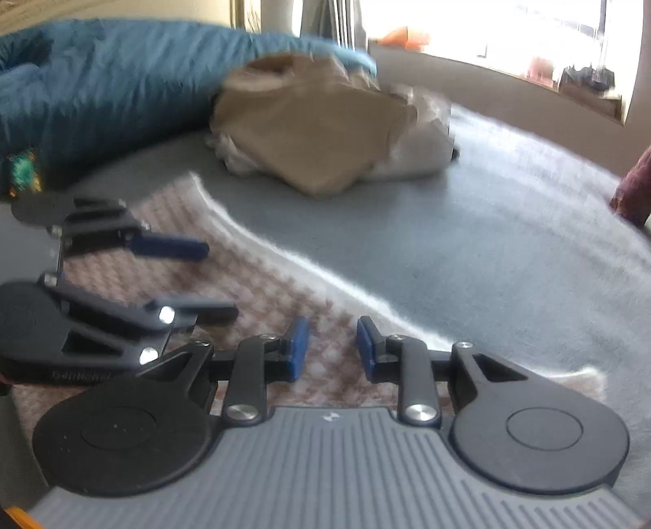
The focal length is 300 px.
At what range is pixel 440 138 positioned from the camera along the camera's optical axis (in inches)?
15.46

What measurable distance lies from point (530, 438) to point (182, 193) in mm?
294

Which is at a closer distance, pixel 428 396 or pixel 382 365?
pixel 428 396

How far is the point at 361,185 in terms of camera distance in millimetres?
384

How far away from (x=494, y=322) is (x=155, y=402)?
0.788ft

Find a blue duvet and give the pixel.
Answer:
(102, 81)

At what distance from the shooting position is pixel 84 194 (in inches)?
14.39

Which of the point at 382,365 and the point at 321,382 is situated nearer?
the point at 382,365

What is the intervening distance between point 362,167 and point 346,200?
61mm

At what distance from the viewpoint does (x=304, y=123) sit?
0.374 metres

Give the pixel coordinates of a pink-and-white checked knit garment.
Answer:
(252,293)

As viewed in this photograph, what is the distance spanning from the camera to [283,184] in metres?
0.382

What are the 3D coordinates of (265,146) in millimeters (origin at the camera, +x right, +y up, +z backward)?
(-89, 176, -388)

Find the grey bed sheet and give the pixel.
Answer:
(488, 244)

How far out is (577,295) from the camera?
0.790ft

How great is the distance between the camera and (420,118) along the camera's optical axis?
382 mm

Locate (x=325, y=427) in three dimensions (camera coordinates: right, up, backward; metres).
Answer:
(-0.001, -0.032, -0.057)

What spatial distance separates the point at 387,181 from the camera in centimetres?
39.7

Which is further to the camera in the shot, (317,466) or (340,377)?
(340,377)

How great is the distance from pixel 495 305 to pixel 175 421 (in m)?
0.254
